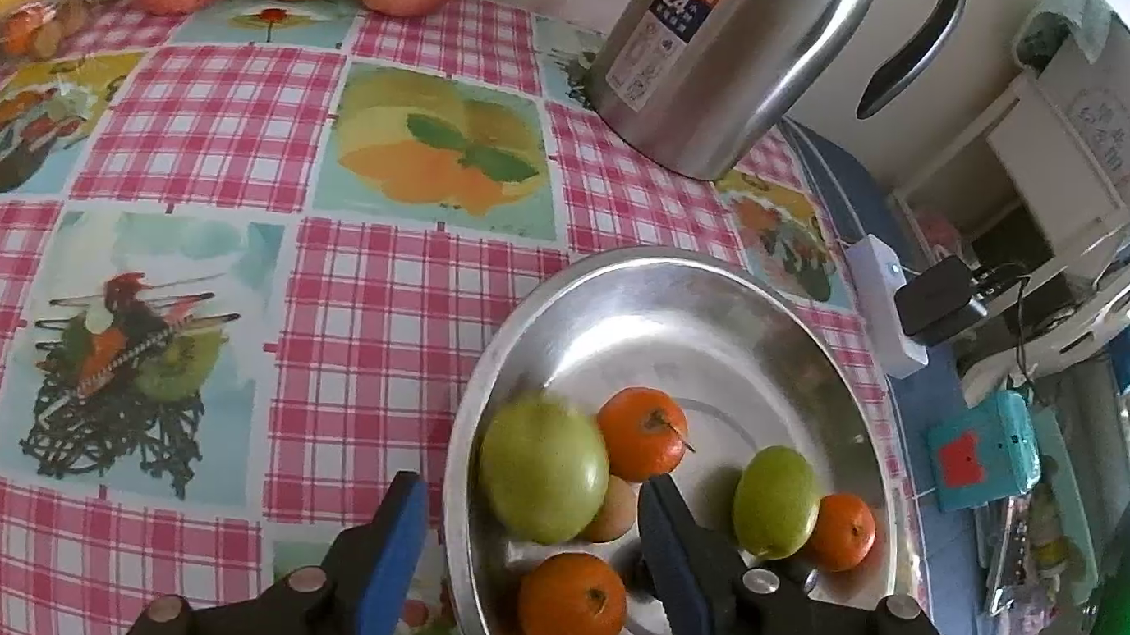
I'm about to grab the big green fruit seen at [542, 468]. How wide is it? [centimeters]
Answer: ~4.0 centimeters.
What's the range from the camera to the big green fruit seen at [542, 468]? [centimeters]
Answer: ~14.3 centimeters.
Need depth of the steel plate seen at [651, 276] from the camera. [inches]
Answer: ~8.4 inches.
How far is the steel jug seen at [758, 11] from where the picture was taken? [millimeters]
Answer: ~205 millimeters.
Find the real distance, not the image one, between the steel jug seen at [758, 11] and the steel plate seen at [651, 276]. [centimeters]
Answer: ~16.5 centimeters.
